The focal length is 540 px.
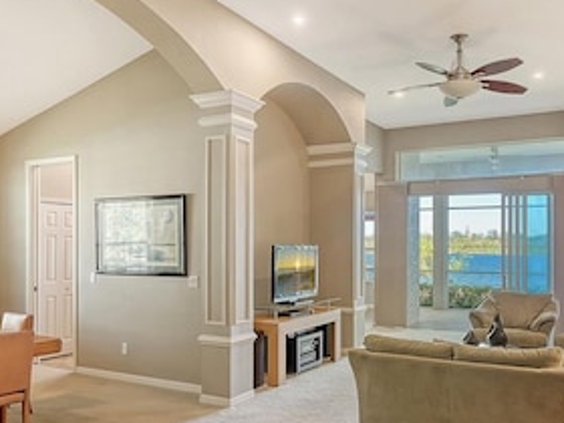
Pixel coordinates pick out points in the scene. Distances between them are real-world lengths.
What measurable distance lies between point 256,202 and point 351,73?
190 centimetres

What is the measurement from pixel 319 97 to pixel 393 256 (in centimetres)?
389

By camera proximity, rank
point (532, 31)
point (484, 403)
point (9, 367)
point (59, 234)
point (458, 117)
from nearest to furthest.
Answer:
point (484, 403)
point (9, 367)
point (532, 31)
point (59, 234)
point (458, 117)

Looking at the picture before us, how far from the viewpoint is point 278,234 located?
650 centimetres

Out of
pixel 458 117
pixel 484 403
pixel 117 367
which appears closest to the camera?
pixel 484 403

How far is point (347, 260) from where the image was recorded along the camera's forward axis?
22.2 ft

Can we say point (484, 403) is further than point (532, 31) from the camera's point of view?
No

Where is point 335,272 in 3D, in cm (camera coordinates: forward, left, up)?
(688, -71, -80)

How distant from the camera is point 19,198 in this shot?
23.1 feet

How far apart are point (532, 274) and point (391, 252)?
2344 mm

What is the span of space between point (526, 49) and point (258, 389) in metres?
4.41

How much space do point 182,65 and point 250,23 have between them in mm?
855

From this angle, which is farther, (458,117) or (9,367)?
(458,117)

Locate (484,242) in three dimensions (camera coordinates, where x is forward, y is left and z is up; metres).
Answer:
(8.58, -3.35, -0.52)

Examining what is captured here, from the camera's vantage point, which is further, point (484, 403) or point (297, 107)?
point (297, 107)

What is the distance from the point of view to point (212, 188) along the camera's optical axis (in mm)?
5029

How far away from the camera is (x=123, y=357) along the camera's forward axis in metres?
5.95

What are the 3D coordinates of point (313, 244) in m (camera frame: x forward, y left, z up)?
(6.93, -0.43, -0.44)

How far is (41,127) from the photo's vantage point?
6870 millimetres

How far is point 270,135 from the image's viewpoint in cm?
646

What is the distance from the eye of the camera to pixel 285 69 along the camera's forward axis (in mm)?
5656

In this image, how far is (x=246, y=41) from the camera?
5.14 metres

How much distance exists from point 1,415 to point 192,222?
2.31 m
